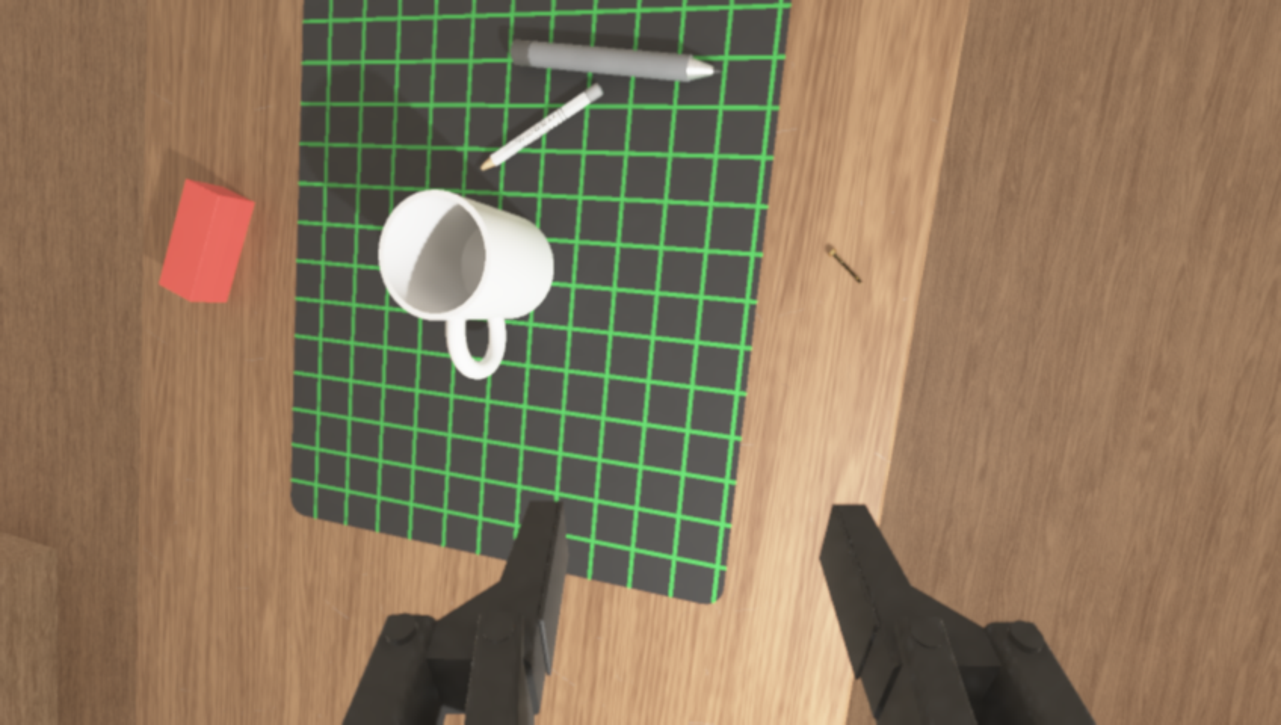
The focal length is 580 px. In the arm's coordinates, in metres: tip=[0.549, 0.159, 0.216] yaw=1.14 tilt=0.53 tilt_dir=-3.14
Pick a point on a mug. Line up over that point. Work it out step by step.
Mug: at (450, 268)
Spot straight below the gripper: (760, 383)
Error right in the picture ~ -0.206 m
Error up in the picture ~ 0.073 m
Picture right, in the arm's axes = (cos(yaw), sin(yaw)) = (cos(1.14), sin(1.14)) = (0.418, 0.909)
Picture up, in the arm's axes = (-sin(yaw), cos(yaw)) = (-0.909, 0.418)
Move = error right * picture right + error up * picture up = -0.206 * (0.418, 0.909) + 0.073 * (-0.909, 0.418) = (-0.152, -0.157) m
New position = tip + move = (0.549, 0.159) + (-0.152, -0.157) = (0.397, 0.002) m
Distance to move = sqrt((-0.152)**2 + (-0.157)**2) = 0.219 m
Lined up before moving (within 0.02 m)? 0.219 >= 0.02, so no
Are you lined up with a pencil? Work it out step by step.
Pencil: at (544, 126)
Spot straight below the gripper: (760, 383)
Error right in the picture ~ -0.141 m
Error up in the picture ~ 0.164 m
Picture right, in the arm's axes = (cos(yaw), sin(yaw)) = (cos(1.14), sin(1.14)) = (0.418, 0.909)
Picture up, in the arm's axes = (-sin(yaw), cos(yaw)) = (-0.909, 0.418)
Move = error right * picture right + error up * picture up = -0.141 * (0.418, 0.909) + 0.164 * (-0.909, 0.418) = (-0.208, -0.060) m
New position = tip + move = (0.549, 0.159) + (-0.208, -0.060) = (0.341, 0.099) m
Distance to move = sqrt((-0.208)**2 + (-0.060)**2) = 0.216 m
Lined up (within 0.02 m)? 0.216 >= 0.02, so no
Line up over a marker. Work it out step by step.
Marker: at (609, 61)
Spot straight below the gripper: (760, 383)
Error right in the picture ~ -0.095 m
Error up in the picture ~ 0.196 m
Picture right, in the arm's axes = (cos(yaw), sin(yaw)) = (cos(1.14), sin(1.14)) = (0.418, 0.909)
Picture up, in the arm's axes = (-sin(yaw), cos(yaw)) = (-0.909, 0.418)
Move = error right * picture right + error up * picture up = -0.095 * (0.418, 0.909) + 0.196 * (-0.909, 0.418) = (-0.218, -0.004) m
New position = tip + move = (0.549, 0.159) + (-0.218, -0.004) = (0.331, 0.155) m
Distance to move = sqrt((-0.218)**2 + (-0.004)**2) = 0.218 m
Lined up before moving (within 0.02 m)? 0.218 >= 0.02, so no
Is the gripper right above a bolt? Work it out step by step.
Bolt: at (843, 265)
Spot straight below the gripper: (760, 383)
Error right in the picture ~ 0.046 m
Error up in the picture ~ 0.072 m
Picture right, in the arm's axes = (cos(yaw), sin(yaw)) = (cos(1.14), sin(1.14)) = (0.418, 0.909)
Picture up, in the arm's axes = (-sin(yaw), cos(yaw)) = (-0.909, 0.418)
Move = error right * picture right + error up * picture up = 0.046 * (0.418, 0.909) + 0.072 * (-0.909, 0.418) = (-0.046, 0.072) m
New position = tip + move = (0.549, 0.159) + (-0.046, 0.072) = (0.503, 0.231) m
Distance to move = sqrt((-0.046)**2 + 0.072**2) = 0.085 m
Lined up (within 0.02 m)? 0.085 >= 0.02, so no
